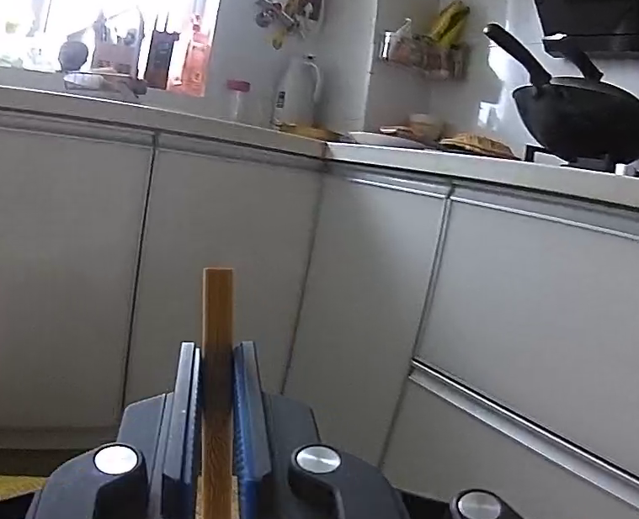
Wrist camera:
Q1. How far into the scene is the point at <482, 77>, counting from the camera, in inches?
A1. 58

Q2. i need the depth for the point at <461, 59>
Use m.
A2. 1.51

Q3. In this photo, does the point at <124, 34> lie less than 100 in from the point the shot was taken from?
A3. yes

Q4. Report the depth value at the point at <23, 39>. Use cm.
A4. 126

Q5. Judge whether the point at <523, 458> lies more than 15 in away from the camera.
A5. yes

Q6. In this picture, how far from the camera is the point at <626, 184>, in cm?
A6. 60

